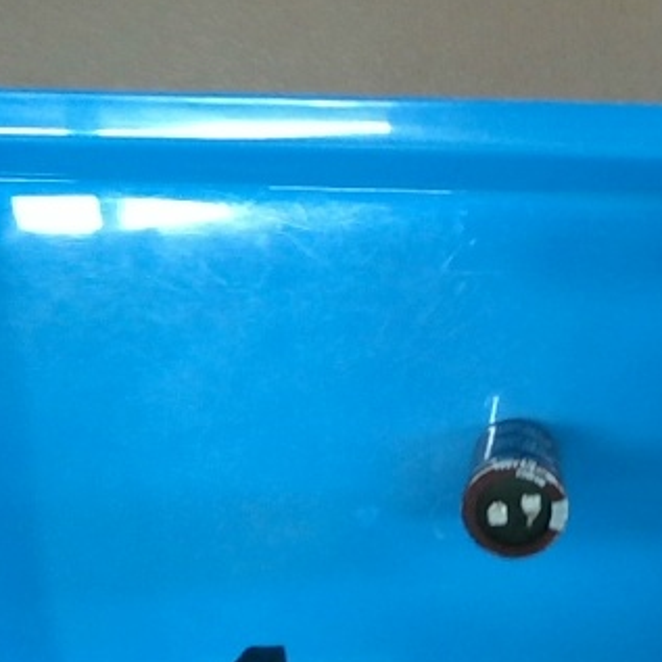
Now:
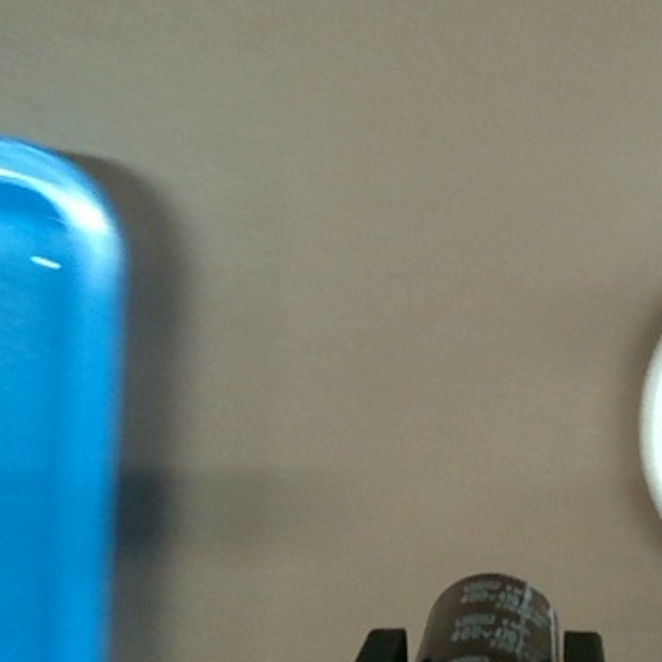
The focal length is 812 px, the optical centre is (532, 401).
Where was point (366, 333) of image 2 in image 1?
out of view
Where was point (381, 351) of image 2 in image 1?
out of view
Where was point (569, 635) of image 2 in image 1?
on the gripper
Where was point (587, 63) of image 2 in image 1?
out of view
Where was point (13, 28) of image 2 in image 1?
out of view
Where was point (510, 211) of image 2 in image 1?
out of view
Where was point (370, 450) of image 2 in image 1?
out of view
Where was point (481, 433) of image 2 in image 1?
out of view
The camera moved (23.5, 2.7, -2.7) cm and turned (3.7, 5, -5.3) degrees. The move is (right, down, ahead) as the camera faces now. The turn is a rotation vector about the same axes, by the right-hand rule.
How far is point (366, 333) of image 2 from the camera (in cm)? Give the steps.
Match in image 1: out of view, so can't triangulate
Estimated depth ≈ 30.9 cm
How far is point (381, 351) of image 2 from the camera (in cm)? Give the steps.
Match in image 1: out of view, so can't triangulate
Estimated depth ≈ 31.1 cm
